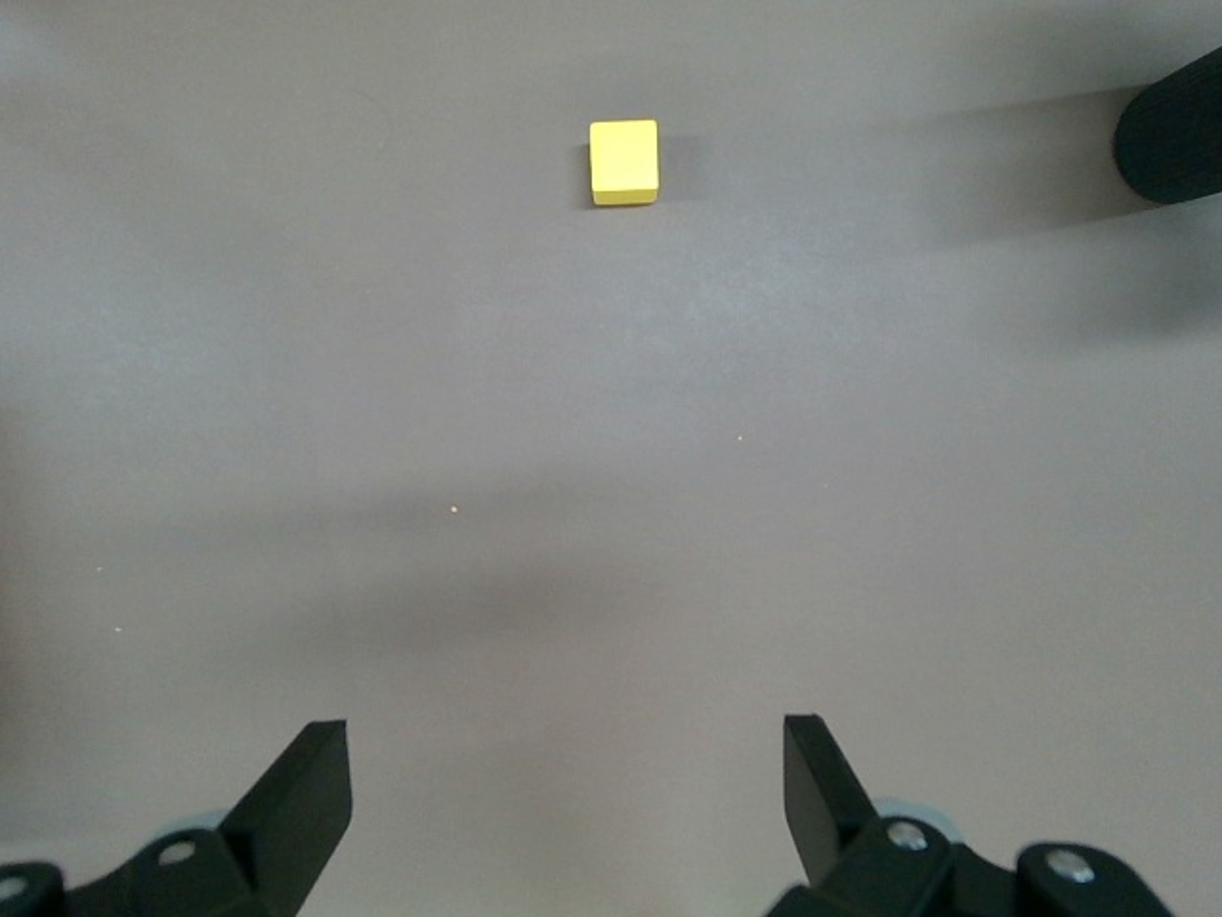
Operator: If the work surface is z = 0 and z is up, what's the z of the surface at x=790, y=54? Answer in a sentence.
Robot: It's 0.0cm up.
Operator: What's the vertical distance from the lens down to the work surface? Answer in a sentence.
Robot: The camera is at 61.0cm.
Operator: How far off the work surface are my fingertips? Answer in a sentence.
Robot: I'd estimate 45.6cm.
